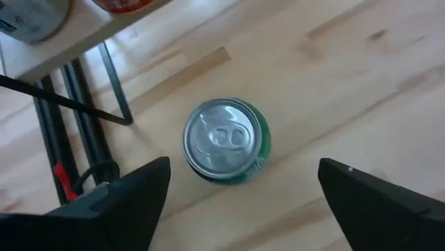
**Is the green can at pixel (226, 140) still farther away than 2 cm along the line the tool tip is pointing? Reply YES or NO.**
YES

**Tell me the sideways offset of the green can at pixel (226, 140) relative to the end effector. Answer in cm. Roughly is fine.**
1 cm left

